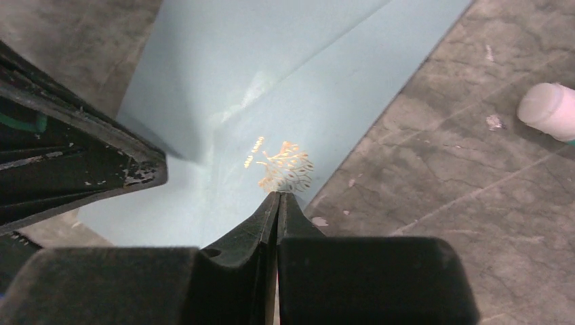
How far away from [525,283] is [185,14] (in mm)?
218

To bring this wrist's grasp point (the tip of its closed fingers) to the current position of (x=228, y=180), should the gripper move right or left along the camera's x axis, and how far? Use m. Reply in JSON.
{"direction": "left", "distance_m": 0.029}

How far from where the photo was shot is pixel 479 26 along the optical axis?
0.119 m

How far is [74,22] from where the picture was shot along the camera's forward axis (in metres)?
0.144

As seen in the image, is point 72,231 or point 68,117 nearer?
point 68,117

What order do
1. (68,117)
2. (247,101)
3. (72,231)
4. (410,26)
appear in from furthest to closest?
(72,231), (247,101), (410,26), (68,117)

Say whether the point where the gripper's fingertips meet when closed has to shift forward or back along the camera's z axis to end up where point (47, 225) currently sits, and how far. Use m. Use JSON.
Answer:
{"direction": "forward", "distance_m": 0.044}

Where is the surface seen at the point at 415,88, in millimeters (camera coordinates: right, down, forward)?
(55, -32, 130)

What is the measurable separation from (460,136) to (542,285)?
9.6 cm

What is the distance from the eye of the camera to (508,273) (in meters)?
0.154

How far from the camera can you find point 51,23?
0.146 m

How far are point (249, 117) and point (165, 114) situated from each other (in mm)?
45

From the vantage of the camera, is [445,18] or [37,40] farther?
[37,40]

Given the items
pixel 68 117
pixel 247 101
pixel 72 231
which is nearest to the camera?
pixel 68 117

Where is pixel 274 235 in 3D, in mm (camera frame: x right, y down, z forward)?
(-6, 24, 95)

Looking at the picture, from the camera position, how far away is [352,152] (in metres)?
0.144

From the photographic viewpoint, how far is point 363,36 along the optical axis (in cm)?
12.6

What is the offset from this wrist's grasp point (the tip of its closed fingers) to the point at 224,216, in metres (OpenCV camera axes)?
(-0.033, 0.013, 0.018)

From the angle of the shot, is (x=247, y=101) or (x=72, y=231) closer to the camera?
(x=247, y=101)

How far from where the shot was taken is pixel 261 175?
0.155 meters

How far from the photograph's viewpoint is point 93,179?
0.119 metres

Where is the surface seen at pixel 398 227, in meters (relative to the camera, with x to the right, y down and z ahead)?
(0.055, 0.035, 0.154)

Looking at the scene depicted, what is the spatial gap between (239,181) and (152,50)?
0.253ft

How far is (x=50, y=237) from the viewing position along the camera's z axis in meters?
0.196

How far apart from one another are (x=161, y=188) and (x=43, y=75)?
79 millimetres

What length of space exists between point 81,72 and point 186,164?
0.072 meters

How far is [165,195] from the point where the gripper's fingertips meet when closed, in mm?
70
